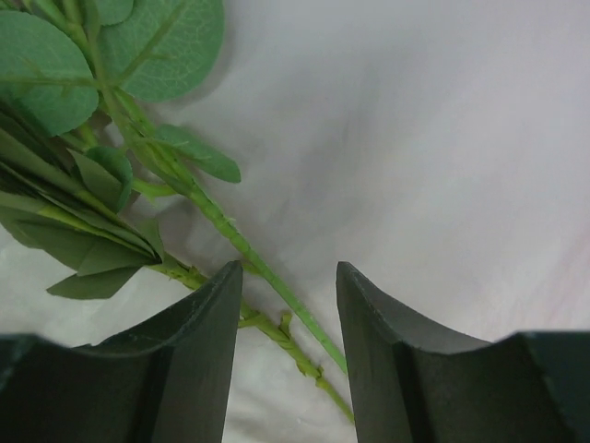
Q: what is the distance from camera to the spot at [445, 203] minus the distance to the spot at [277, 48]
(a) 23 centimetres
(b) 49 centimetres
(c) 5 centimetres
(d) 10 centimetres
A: (c)
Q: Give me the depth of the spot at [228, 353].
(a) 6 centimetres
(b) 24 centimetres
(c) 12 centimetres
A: (c)
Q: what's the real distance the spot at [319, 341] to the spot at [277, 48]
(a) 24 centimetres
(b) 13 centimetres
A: (b)
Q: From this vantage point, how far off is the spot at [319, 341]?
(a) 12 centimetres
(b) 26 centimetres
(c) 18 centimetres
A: (c)
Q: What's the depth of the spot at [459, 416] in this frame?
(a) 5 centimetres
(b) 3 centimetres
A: (a)
